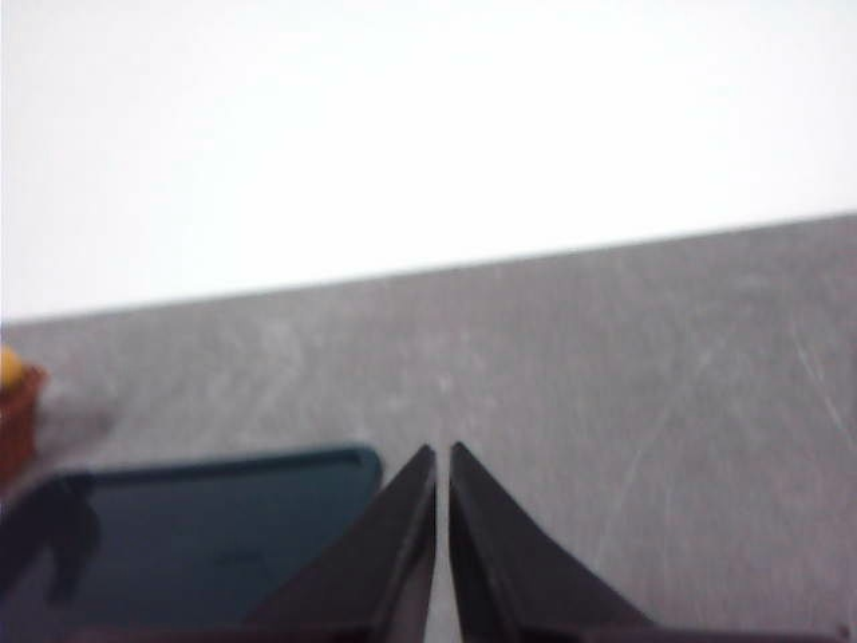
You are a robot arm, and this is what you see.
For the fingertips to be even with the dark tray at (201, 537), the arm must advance 8in.
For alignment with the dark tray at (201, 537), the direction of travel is left.
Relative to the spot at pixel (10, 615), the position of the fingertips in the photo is higher.
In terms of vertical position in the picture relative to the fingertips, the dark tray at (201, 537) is further down.
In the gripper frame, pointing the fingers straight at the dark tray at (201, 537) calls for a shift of 6in to the left and 8in down.
